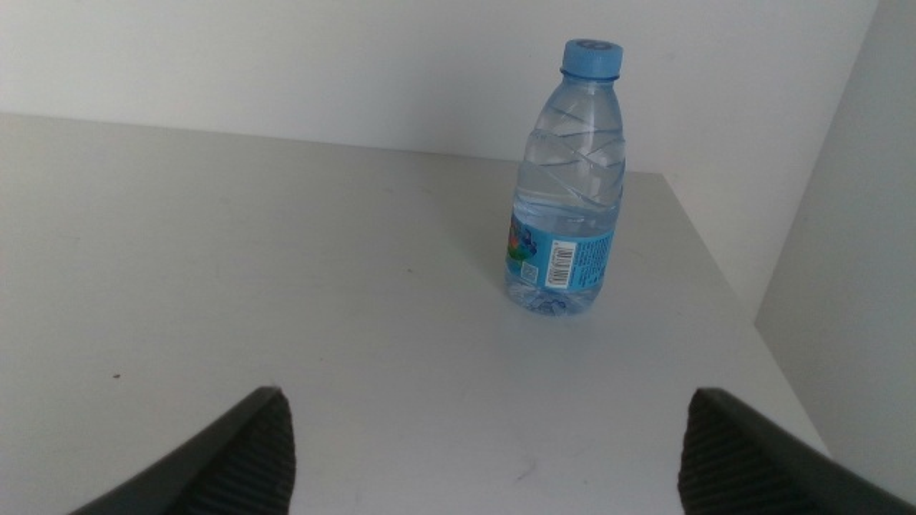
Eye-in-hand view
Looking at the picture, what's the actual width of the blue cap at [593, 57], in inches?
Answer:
Best guess: 0.8 inches.
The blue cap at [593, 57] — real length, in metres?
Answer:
Roughly 0.031 metres at its longest.
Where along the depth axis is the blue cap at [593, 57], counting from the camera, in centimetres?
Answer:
34.6 centimetres, roughly.
